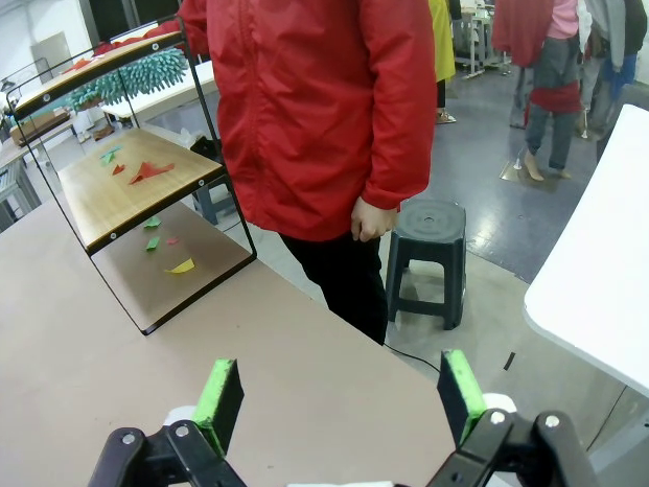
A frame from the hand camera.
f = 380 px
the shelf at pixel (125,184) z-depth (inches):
19.3
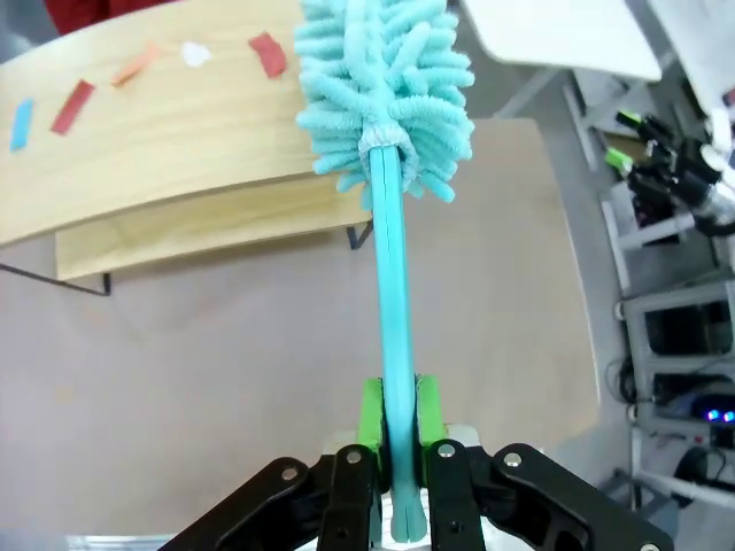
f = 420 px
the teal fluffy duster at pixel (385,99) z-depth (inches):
4.9
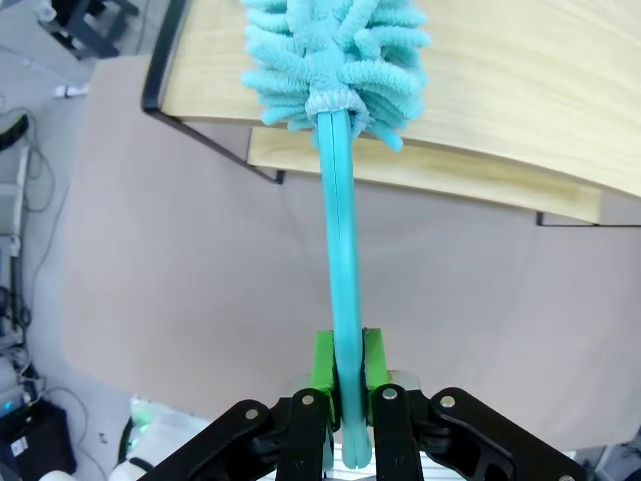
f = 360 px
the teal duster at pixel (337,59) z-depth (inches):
4.6
